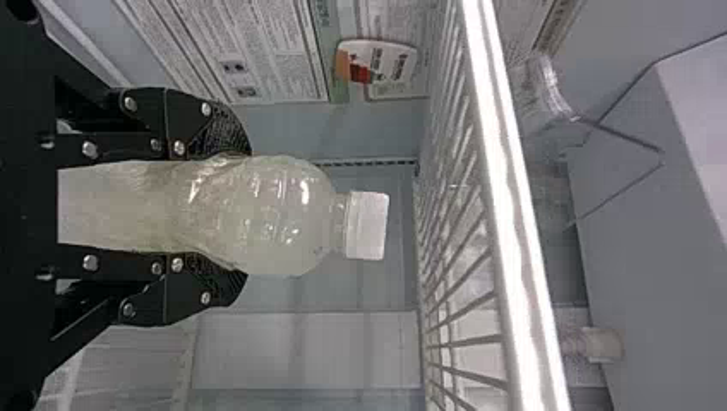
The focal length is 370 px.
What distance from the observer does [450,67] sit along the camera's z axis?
0.769ft

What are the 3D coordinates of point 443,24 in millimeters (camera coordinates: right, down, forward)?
(51, -125, 258)

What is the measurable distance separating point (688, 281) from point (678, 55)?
7.60 inches

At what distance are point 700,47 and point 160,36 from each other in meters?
0.452

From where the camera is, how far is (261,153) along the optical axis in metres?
0.472

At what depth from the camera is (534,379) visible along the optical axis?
107 millimetres

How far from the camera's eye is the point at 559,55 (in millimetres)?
321

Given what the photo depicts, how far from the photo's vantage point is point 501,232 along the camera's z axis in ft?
0.409

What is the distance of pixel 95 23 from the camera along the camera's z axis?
286mm

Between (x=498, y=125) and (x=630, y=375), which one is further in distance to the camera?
(x=630, y=375)

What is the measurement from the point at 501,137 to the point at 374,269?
1.168 feet

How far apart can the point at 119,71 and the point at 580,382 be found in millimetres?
559

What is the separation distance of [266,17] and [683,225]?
1.210 ft

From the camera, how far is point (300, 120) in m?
0.410

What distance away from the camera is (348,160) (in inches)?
19.18

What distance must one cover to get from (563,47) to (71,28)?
38.9cm

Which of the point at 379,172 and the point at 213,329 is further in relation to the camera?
the point at 379,172

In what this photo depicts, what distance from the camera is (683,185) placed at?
0.977 feet

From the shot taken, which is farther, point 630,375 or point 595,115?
point 595,115

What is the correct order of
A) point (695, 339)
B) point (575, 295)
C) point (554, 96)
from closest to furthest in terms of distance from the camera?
point (554, 96) → point (695, 339) → point (575, 295)

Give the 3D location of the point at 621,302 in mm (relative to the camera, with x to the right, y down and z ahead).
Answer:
(252, 98, 369)

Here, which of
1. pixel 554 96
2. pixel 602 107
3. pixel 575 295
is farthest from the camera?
pixel 575 295

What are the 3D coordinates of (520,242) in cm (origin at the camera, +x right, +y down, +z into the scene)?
(5.0, 1.3, 12.4)
